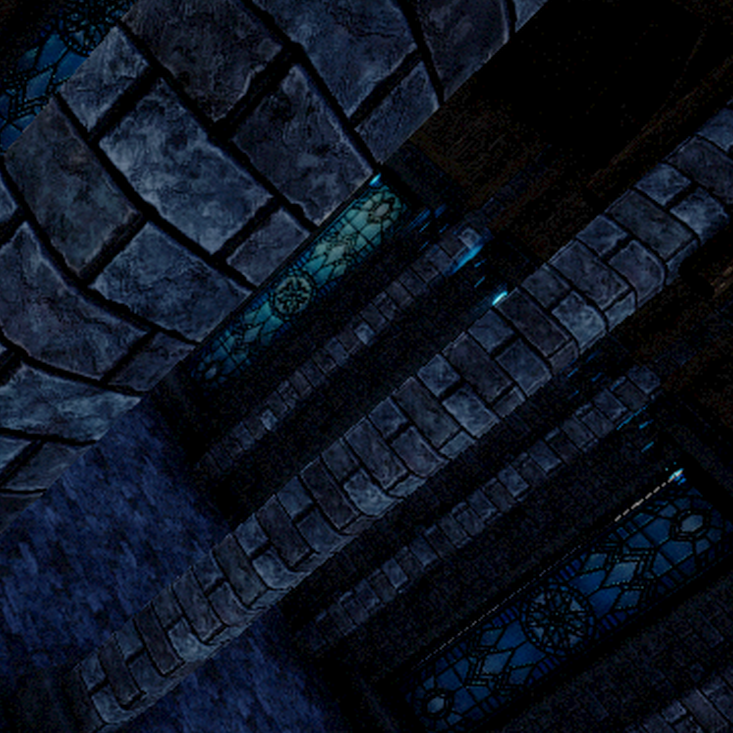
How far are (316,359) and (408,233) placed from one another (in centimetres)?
233

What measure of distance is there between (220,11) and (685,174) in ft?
11.1

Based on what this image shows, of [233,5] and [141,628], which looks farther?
[141,628]

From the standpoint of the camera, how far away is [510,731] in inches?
313

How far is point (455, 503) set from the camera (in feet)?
29.1

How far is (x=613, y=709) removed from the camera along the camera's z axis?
781cm

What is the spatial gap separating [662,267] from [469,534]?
5287mm

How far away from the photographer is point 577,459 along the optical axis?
8468 mm

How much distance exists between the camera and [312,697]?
8.34m

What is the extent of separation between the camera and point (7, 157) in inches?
54.6

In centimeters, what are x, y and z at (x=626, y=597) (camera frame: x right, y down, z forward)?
(302, 278, 825)

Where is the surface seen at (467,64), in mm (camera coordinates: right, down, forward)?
(207, -660, 1499)

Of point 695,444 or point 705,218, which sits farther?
point 695,444

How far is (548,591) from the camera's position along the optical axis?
335 inches

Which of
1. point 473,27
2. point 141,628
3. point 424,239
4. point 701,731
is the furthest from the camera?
point 424,239

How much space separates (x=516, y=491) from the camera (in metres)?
8.42

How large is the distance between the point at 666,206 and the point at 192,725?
596 centimetres

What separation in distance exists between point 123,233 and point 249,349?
9.62 meters

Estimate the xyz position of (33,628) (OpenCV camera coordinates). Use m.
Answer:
(-2.94, 2.31, 5.30)

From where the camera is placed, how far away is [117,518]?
7.52m

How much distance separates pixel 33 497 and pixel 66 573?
205 inches

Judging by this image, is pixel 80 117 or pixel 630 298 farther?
pixel 630 298

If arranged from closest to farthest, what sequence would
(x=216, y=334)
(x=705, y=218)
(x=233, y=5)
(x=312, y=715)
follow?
1. (x=233, y=5)
2. (x=705, y=218)
3. (x=312, y=715)
4. (x=216, y=334)
